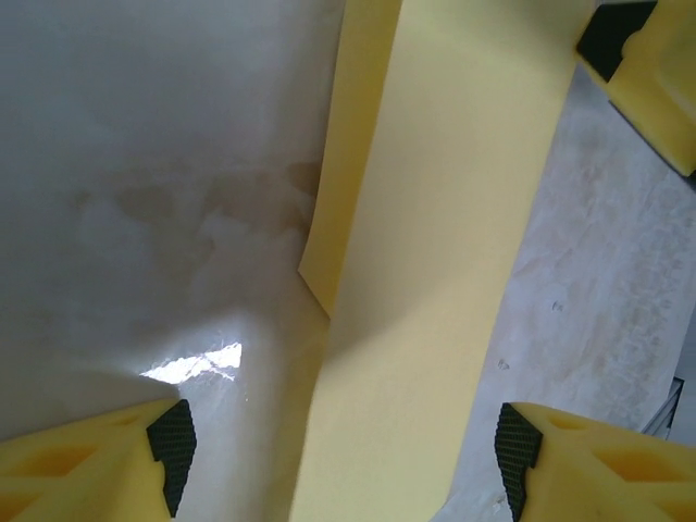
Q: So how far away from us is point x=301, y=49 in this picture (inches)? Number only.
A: 3.6
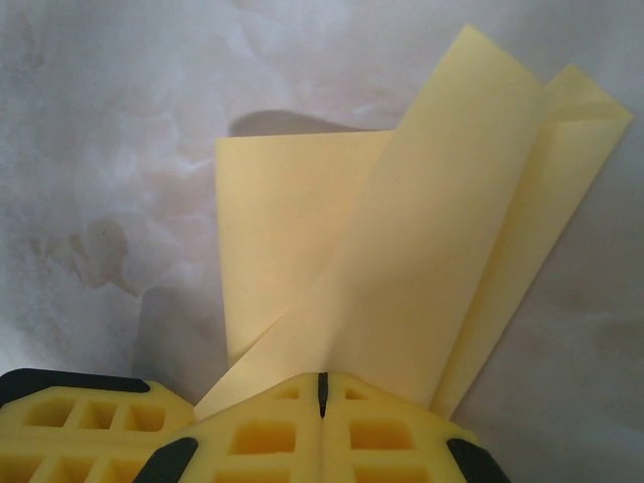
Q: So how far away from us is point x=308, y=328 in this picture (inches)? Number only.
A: 3.7
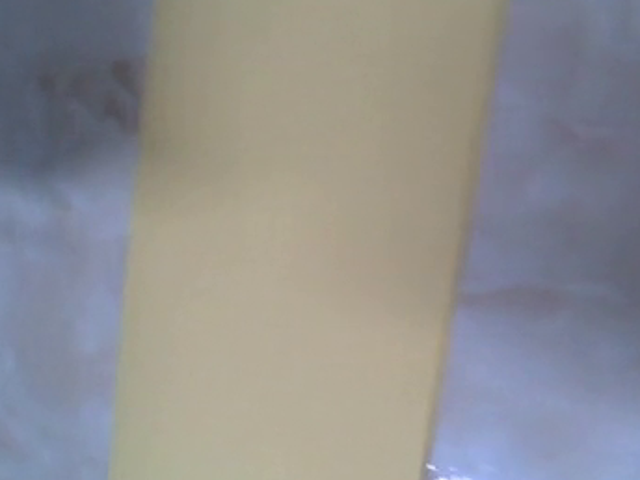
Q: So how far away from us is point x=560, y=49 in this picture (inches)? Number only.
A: 5.2
